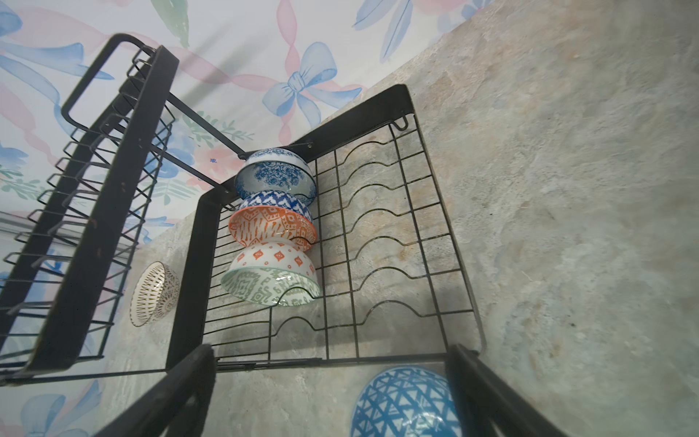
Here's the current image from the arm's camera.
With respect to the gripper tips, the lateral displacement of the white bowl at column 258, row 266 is 7 centimeters to the left.
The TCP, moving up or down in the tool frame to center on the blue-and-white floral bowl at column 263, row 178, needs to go 3 centimeters down.
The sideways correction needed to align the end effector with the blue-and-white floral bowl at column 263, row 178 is 10 centimeters to the left.
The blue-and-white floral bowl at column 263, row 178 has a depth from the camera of 38 centimeters.
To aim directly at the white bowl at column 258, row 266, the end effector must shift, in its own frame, down.
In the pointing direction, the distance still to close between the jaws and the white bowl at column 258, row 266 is 14 centimeters.
